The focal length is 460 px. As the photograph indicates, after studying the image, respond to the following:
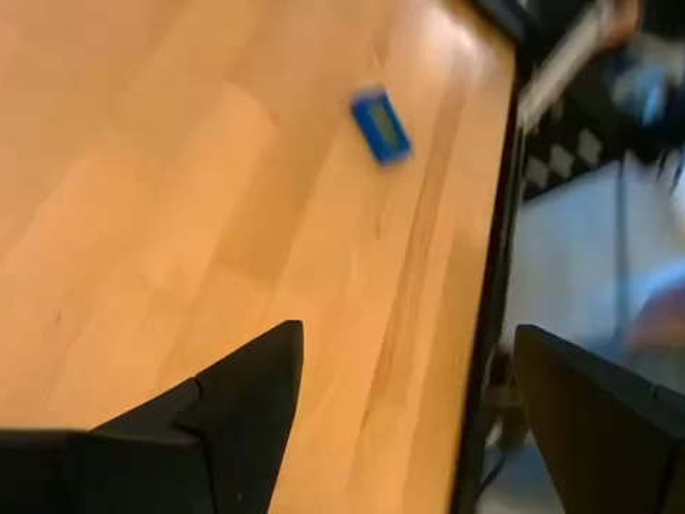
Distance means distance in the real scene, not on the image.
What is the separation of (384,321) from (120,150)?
0.723 feet

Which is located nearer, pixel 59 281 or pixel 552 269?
pixel 59 281

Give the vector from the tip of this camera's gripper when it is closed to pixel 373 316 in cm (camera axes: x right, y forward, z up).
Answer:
(0.9, 25.3, -2.6)

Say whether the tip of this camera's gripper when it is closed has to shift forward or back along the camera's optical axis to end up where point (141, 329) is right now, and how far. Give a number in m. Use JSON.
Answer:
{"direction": "forward", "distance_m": 0.161}

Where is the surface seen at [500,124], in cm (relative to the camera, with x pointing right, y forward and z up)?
(18.7, 53.9, 15.6)

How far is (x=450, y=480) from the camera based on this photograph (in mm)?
361

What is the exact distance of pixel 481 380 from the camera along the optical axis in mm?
400

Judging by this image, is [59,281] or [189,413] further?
[59,281]

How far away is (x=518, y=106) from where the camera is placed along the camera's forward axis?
0.559 meters

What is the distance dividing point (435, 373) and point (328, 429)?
11.2cm

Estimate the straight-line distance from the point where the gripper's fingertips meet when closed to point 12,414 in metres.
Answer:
0.219

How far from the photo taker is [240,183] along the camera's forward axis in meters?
0.330

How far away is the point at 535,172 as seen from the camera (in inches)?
22.44

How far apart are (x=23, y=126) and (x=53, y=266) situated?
0.269 feet

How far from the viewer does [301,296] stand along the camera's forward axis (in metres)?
0.332

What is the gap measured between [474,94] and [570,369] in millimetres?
503

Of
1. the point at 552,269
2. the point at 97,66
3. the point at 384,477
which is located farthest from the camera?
the point at 552,269

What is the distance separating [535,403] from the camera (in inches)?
3.58

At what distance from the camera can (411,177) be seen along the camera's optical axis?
42.9cm

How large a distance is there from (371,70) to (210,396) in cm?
42.1

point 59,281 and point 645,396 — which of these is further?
point 59,281

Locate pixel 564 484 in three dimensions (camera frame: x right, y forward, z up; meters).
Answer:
(0.040, 0.081, -0.042)

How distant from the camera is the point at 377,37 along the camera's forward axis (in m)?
0.456

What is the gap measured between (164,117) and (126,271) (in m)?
0.109

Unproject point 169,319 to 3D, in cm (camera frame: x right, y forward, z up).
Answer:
(-10.3, 27.9, -3.7)

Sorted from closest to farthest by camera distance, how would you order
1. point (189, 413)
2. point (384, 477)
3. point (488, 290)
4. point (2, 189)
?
point (189, 413) < point (2, 189) < point (384, 477) < point (488, 290)

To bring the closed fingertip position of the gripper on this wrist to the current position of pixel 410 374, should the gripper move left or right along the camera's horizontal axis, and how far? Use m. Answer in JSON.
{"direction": "right", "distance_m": 0.039}
